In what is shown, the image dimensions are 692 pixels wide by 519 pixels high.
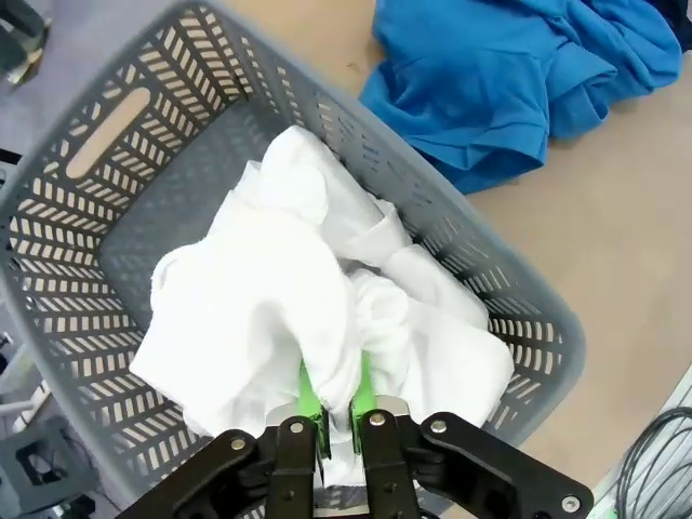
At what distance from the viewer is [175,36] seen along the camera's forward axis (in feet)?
0.68

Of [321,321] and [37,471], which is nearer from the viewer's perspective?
[321,321]

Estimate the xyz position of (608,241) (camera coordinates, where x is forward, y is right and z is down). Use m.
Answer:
(0.267, 0.214, -0.018)

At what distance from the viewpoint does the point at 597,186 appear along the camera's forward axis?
272 millimetres

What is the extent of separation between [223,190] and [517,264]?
226 mm

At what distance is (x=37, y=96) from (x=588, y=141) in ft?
7.39

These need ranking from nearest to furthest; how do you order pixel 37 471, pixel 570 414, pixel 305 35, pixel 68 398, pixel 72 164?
1. pixel 68 398
2. pixel 72 164
3. pixel 570 414
4. pixel 305 35
5. pixel 37 471

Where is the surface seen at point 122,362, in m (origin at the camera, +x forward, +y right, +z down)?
(0.237, -0.154, 0.068)

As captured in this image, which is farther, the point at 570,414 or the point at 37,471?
the point at 37,471

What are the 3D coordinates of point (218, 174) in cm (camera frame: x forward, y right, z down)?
(29.8, -10.1, -7.2)

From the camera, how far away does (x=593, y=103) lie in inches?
9.47

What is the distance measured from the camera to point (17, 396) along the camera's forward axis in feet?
4.20

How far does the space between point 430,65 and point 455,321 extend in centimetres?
17.8

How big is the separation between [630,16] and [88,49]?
2.10 meters

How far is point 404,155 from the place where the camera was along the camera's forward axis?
0.548 ft

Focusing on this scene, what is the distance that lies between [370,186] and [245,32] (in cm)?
11.7

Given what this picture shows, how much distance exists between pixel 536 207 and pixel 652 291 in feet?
0.43

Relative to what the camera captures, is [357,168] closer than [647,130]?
Yes

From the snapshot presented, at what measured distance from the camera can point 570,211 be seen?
273 mm

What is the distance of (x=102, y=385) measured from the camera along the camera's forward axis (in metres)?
0.20

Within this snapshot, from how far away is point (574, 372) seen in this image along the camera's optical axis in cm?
14.5

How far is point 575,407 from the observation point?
0.26 meters

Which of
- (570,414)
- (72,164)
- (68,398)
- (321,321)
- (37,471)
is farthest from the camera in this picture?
(37,471)
